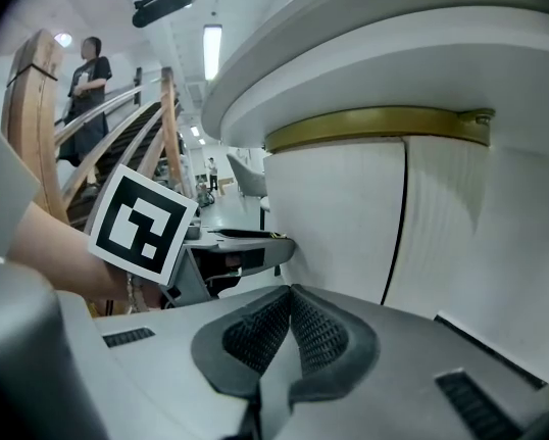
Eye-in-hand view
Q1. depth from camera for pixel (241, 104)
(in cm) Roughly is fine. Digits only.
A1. 12

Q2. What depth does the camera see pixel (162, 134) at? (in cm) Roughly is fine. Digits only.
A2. 186

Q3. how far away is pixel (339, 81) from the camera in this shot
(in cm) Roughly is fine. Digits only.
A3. 7

